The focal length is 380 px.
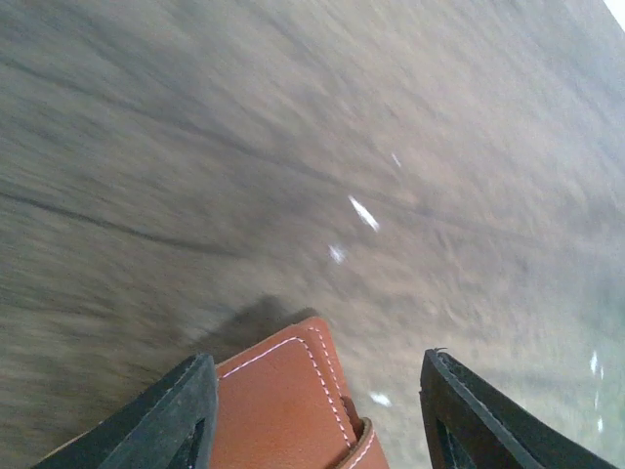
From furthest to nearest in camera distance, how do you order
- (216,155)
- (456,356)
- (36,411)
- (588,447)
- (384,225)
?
(588,447), (456,356), (384,225), (216,155), (36,411)

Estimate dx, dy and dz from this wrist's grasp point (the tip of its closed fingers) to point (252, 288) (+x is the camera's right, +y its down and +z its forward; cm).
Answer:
(-2.0, -1.9, 2.1)

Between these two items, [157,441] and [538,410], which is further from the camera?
[538,410]

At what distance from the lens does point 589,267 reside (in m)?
0.266

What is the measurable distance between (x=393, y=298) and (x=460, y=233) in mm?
54

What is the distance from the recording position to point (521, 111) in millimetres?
219

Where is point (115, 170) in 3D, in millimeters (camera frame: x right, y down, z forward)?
(-51, -17, 96)

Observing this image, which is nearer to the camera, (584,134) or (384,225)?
(384,225)

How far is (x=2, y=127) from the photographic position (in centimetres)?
8.3

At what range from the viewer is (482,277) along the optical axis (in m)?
0.189

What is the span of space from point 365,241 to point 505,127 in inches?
4.82

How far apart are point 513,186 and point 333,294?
0.446ft

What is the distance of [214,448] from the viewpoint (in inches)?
3.88

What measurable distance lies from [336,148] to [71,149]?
82mm

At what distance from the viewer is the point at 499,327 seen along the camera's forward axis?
196mm

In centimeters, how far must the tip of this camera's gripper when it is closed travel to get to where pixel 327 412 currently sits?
2.9

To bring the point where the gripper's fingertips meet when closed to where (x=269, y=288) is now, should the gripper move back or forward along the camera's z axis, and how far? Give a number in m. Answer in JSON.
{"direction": "forward", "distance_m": 0.025}

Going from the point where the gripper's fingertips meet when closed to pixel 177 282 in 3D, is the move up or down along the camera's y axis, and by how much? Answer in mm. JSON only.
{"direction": "up", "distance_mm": 22}

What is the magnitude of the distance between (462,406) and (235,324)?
0.220ft

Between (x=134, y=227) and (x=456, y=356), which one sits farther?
(x=456, y=356)

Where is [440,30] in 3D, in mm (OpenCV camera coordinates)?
(58, -97, 177)

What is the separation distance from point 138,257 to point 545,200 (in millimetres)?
230

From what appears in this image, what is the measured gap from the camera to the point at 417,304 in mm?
160

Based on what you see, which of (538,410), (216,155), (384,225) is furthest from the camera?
(538,410)

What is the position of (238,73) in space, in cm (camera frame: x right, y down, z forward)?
(-2.4, -5.0, 11.7)

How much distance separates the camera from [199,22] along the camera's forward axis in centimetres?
11.0

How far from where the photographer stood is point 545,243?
0.749 feet
